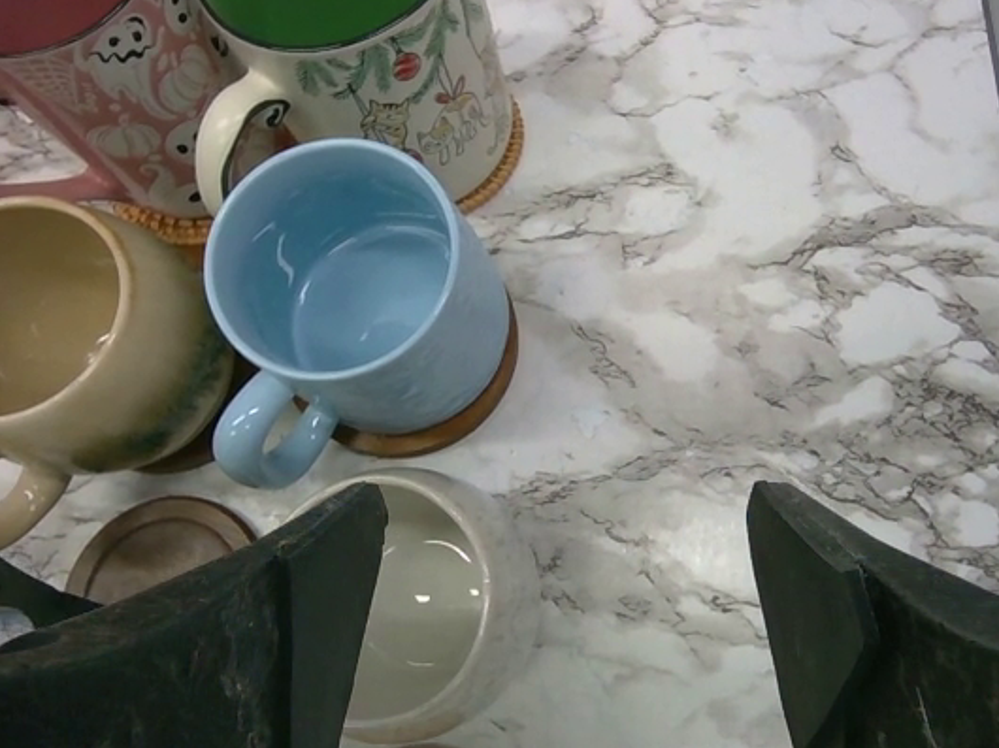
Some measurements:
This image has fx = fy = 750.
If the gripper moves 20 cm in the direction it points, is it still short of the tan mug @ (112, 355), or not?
No.
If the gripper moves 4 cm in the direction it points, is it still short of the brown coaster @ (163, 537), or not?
Yes.
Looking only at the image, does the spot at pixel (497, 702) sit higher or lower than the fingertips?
Lower.
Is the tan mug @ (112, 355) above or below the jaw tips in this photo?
Above.
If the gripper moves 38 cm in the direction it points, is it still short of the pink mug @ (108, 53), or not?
No.
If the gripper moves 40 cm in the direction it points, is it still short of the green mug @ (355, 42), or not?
No.
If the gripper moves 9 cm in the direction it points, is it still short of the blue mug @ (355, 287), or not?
Yes.
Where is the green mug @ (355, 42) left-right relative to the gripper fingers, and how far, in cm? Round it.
Left by 7 cm.
